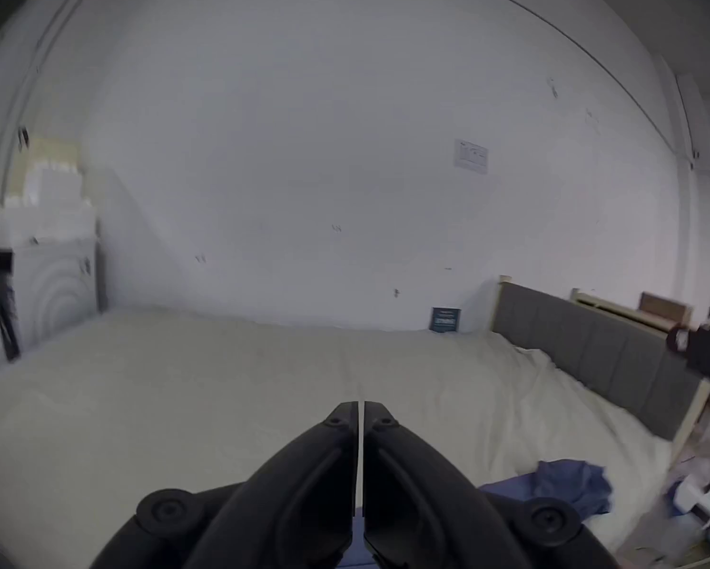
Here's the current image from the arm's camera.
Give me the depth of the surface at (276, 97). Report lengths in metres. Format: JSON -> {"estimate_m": 1.078}
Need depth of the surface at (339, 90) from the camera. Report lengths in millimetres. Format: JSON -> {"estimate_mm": 1117}
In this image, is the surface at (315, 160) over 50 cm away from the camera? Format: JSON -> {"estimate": true}
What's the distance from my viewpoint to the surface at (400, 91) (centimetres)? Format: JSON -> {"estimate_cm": 116.1}
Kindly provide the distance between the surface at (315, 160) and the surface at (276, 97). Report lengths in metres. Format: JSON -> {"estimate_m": 0.399}
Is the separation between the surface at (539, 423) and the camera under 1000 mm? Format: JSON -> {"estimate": true}
